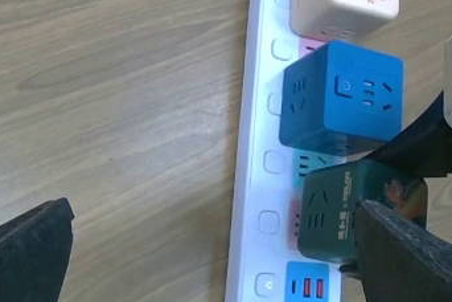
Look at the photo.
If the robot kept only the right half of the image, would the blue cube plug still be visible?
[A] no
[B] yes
B
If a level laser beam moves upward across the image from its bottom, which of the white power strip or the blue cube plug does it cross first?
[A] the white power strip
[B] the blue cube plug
A
